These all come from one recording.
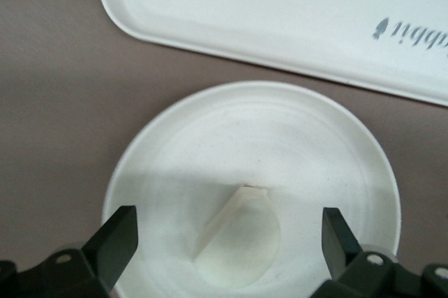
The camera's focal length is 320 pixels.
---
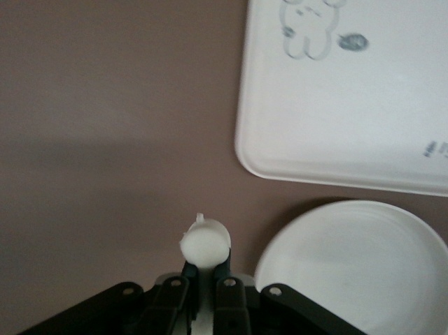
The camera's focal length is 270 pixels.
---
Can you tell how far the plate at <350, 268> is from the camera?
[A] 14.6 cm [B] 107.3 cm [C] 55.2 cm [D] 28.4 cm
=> [D]
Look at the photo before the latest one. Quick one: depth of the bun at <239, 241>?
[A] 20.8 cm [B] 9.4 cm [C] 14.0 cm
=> [A]
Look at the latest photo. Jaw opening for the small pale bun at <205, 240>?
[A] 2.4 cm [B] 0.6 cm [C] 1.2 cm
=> [A]
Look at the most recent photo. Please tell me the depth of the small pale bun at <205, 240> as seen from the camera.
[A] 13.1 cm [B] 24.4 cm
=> [A]
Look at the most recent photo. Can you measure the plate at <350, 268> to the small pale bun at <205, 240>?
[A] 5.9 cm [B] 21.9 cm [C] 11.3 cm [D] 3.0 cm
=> [B]
